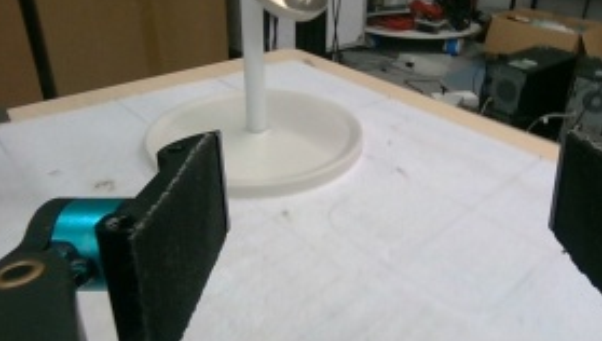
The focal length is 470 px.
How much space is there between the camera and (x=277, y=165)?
1.333 feet

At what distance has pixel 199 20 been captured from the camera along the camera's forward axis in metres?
2.189

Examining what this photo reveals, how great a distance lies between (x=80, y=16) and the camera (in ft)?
6.062

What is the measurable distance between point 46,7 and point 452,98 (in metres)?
1.607

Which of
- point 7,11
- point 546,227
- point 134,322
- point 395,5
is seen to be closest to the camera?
point 134,322

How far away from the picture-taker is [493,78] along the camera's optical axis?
1644 millimetres

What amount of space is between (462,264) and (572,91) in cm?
155.7

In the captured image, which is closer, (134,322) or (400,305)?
(134,322)

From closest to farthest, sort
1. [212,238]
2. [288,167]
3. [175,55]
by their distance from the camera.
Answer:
[212,238]
[288,167]
[175,55]

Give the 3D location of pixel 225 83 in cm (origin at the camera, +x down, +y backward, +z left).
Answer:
(-11.4, -60.9, 9.6)

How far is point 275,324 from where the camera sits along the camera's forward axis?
0.273m

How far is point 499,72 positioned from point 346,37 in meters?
1.308

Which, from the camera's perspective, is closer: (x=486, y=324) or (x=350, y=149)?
(x=486, y=324)

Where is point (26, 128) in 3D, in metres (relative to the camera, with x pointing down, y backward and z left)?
(-0.043, -0.492, 0.274)

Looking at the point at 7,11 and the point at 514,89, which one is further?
the point at 7,11

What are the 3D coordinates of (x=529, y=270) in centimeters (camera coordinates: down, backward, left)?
(6.7, -30.5, -15.3)

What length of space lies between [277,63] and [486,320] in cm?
49.3

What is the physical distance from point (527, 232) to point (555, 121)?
157.8 cm

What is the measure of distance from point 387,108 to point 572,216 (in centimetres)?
45.5

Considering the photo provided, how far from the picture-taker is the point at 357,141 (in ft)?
1.440

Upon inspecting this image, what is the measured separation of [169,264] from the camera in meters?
0.078

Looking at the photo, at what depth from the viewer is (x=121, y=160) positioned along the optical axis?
17.09 inches

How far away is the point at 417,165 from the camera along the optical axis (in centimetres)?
42.6
